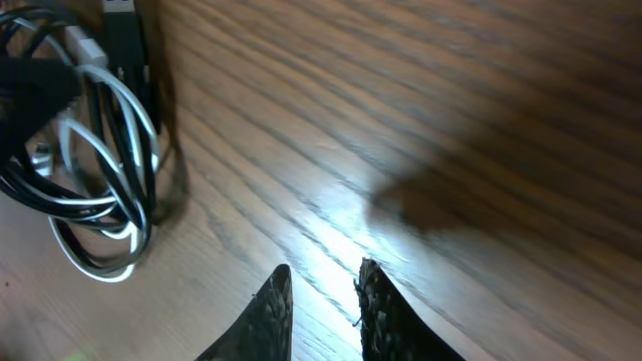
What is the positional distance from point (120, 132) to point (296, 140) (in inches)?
3.32

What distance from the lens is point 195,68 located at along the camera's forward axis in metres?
0.137

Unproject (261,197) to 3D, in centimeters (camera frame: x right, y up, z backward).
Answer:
(-2.4, -0.8, -13.6)

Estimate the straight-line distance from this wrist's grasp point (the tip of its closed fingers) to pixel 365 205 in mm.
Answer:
36

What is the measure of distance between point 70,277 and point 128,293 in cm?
7.3

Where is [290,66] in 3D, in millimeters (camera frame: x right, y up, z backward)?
(-10, 40, -116)

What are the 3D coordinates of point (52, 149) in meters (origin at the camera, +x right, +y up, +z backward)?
(-0.170, 0.019, -0.207)

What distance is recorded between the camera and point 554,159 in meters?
0.085

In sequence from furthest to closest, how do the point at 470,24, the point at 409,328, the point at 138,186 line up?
1. the point at 138,186
2. the point at 470,24
3. the point at 409,328

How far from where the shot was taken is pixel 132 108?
0.454ft

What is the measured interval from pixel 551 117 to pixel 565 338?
0.064m

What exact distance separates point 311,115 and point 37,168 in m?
0.202

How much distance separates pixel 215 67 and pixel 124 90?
4.0 centimetres

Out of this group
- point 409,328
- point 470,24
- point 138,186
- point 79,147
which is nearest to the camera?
point 409,328

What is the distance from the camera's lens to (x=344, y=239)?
0.121 metres

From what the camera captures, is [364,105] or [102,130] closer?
[364,105]

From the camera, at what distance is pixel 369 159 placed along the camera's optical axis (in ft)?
0.360

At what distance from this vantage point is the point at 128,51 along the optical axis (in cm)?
13.7

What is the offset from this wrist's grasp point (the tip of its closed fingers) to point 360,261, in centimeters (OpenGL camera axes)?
(1.6, 0.4, -2.6)

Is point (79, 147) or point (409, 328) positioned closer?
point (409, 328)

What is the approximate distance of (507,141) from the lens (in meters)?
0.090

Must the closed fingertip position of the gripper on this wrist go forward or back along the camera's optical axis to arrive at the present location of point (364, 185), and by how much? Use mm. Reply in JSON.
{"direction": "forward", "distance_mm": 18}

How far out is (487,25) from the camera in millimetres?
86

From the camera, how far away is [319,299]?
13.3 cm

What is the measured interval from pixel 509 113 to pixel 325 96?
0.056 meters

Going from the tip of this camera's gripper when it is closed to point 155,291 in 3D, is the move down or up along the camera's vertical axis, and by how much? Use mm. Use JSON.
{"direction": "down", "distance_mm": 31}
